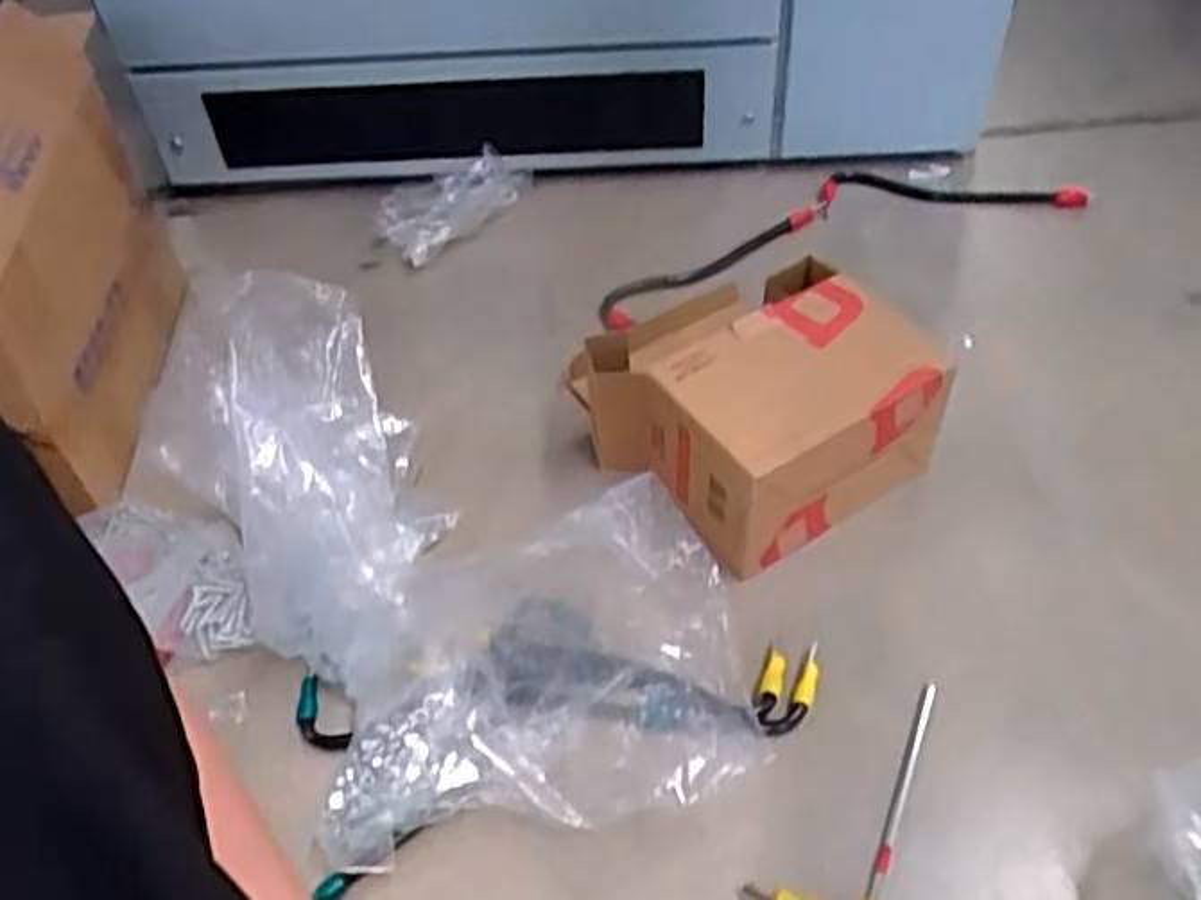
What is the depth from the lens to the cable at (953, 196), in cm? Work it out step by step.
Edge pixels: (821, 187), (1087, 193)
True span across the view ≈ 25.1 cm
Apparent span = √((1087 - 821)² + (193 - 187)²) = 266 px
Focal length ≈ 1050 px
Depth = focal length · true span / apparent span = 1050 · 25.1 / 266 = 99.1 cm
